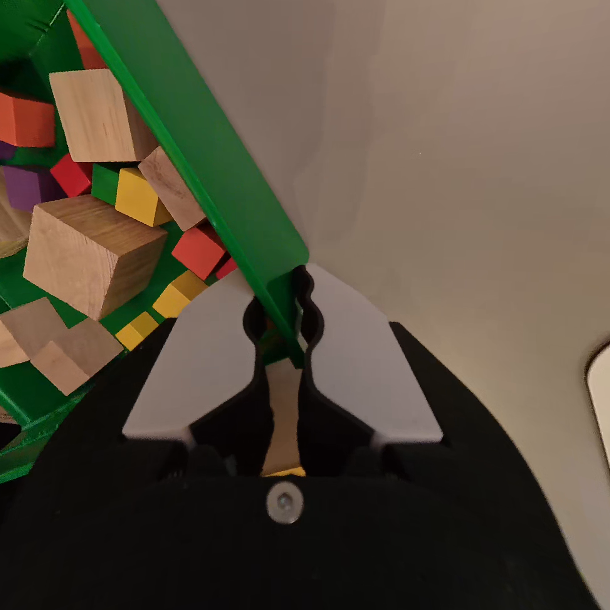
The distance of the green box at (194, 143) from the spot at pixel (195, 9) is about 108 millimeters.
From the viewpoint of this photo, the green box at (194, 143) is 98 millimeters away.
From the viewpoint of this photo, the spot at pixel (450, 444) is 66 millimeters away.
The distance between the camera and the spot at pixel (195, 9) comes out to 145 millimeters.
